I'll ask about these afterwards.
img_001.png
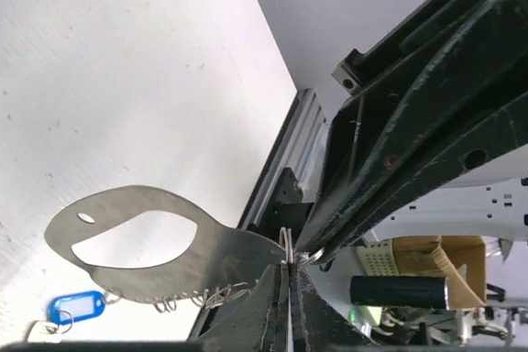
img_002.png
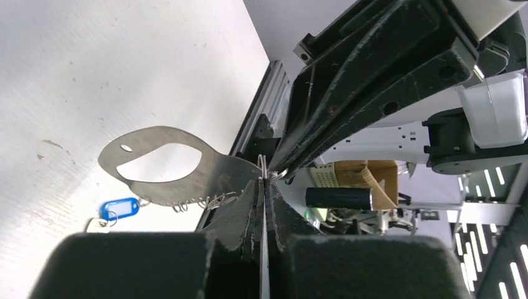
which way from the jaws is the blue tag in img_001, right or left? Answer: Left.
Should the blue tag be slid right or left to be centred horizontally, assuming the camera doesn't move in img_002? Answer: Right.
